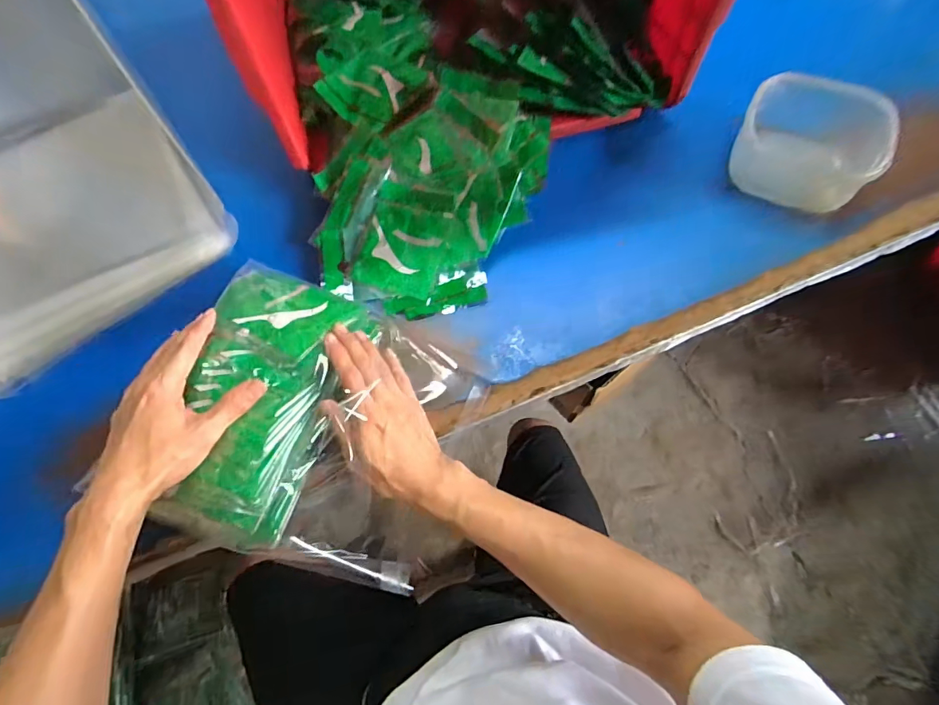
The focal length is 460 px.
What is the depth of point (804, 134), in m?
0.557
